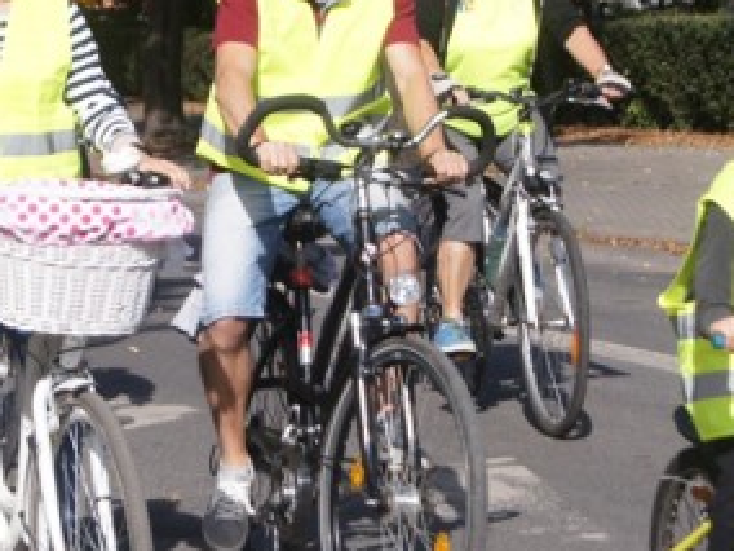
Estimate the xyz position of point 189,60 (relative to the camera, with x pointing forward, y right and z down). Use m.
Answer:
(44.78, -3.17, -3.84)

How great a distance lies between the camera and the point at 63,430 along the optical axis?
219 inches

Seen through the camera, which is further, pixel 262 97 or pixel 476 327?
pixel 476 327

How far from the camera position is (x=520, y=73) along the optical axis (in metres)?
9.84

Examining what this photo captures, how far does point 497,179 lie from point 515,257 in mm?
463

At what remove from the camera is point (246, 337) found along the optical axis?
21.8 feet

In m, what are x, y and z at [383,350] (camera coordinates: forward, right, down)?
(6.05, 0.04, 0.18)

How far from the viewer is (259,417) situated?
677cm

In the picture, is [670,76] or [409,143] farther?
[670,76]

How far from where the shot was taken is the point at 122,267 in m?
5.36

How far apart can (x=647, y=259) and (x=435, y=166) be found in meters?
11.2

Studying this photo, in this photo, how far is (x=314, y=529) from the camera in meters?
6.74

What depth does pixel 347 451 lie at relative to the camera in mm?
6218

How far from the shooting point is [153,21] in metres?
32.8

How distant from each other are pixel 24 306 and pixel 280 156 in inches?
37.5

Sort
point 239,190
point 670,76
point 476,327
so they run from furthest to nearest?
point 670,76 → point 476,327 → point 239,190

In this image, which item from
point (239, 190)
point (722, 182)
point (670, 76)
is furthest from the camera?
point (670, 76)

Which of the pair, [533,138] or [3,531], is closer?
[3,531]

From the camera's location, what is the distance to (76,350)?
18.7 ft

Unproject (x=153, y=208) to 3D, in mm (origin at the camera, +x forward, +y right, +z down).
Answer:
(5392, -459, -145)

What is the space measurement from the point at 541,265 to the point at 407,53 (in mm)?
2777

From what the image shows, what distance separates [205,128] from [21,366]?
1.21m

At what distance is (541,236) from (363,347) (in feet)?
11.5
